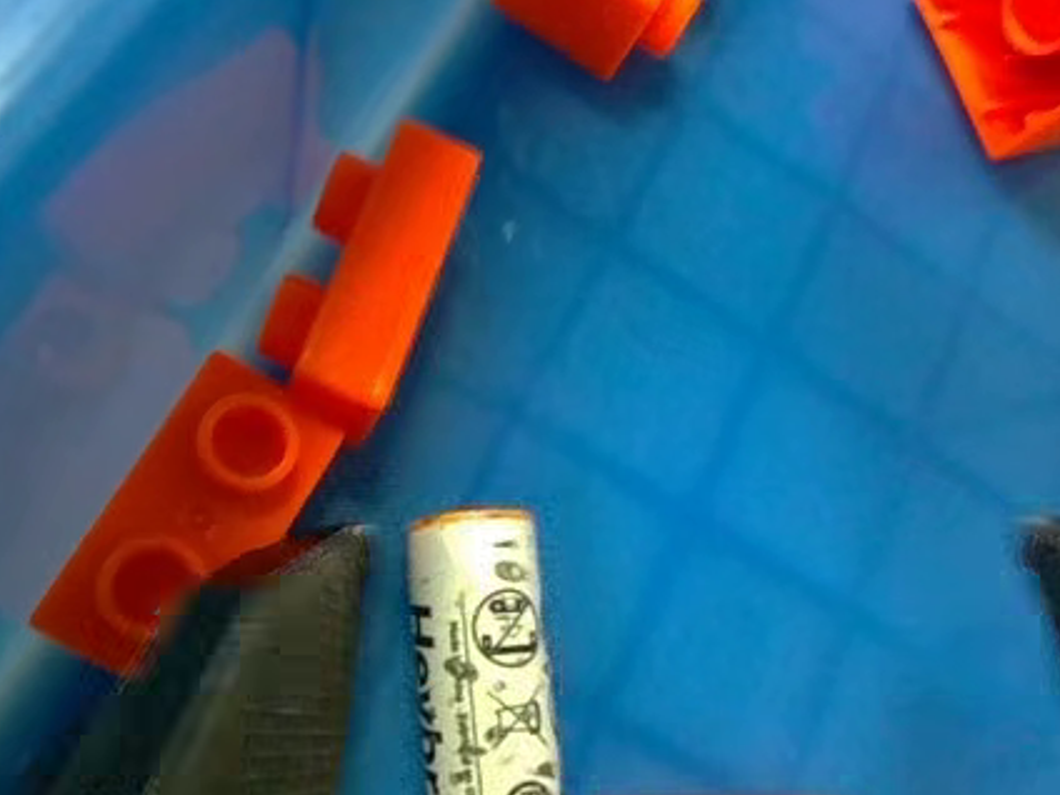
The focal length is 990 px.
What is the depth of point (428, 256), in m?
0.101
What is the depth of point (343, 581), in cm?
9.4
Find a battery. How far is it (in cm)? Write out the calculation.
Pixel: (498, 761)
Edges: (423, 768), (557, 755)
Apparent size = sqrt((557 - 423)^2 + (768 - 755)^2) = 135 px
Physical size: about 1.3 cm
Depth = focal length * physical size / apparent size = 990 * 1.3 / 135 = 9.5 cm
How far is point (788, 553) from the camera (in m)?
0.124
